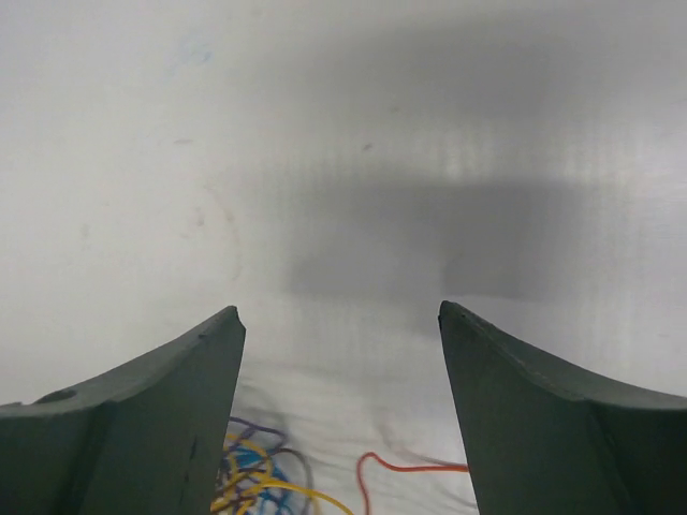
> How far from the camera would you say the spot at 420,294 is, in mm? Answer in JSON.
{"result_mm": 163}
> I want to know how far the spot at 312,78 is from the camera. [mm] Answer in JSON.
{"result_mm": 158}
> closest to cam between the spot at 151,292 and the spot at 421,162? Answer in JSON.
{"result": "spot at 421,162"}
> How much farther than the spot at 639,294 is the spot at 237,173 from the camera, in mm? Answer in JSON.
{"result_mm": 45}
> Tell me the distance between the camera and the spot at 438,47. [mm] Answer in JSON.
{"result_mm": 140}
